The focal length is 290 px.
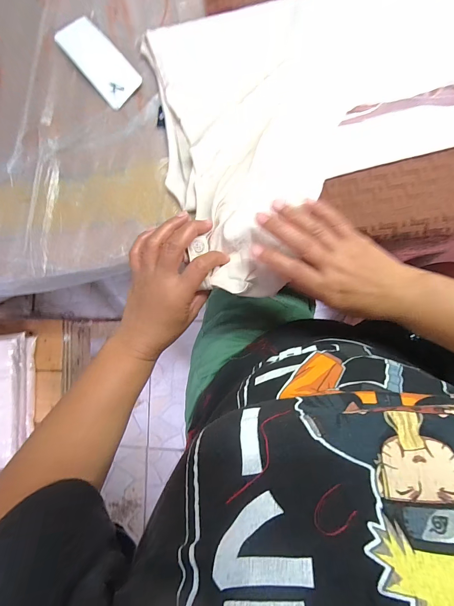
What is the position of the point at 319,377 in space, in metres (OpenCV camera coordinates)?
(0.081, 0.065, 0.255)

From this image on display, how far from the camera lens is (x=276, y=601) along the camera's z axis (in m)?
0.12

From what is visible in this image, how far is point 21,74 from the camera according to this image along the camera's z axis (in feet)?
1.16

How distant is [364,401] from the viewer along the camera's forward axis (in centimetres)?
20.3

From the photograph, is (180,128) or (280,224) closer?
(280,224)

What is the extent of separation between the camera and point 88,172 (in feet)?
1.12

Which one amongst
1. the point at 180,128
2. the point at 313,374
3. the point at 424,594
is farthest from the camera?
the point at 180,128

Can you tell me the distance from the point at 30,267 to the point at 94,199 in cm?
10.9

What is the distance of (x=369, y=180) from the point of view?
0.31 m

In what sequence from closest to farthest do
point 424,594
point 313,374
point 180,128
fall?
point 424,594, point 313,374, point 180,128

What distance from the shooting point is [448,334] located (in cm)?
25.4

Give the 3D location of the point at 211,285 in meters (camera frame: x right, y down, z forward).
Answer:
(-0.015, -0.017, 0.289)

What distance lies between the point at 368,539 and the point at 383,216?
0.898ft

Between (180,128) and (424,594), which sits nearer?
(424,594)

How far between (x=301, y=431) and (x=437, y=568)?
0.08 metres

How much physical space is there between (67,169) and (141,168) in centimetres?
8.9

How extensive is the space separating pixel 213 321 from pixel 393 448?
32.7 centimetres

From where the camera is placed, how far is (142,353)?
29.0 cm

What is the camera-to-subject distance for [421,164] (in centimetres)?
30.2

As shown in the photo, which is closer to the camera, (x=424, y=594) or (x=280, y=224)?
(x=424, y=594)

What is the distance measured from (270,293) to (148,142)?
0.728ft

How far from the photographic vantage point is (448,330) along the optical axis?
0.25 metres

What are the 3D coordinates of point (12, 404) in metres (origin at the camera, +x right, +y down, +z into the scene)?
(-0.354, 0.167, 0.484)
